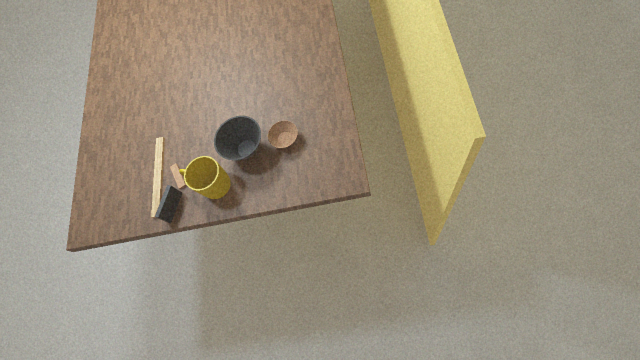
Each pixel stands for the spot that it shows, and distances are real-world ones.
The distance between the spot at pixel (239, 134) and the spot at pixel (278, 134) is 4.2 inches.
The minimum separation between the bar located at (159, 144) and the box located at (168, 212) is 1.0 inches.
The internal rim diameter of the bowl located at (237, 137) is 4.7 inches.
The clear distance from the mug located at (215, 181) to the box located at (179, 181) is 1.0 inches.
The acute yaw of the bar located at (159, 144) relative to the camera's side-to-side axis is 84 deg.
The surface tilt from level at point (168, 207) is 89 deg.
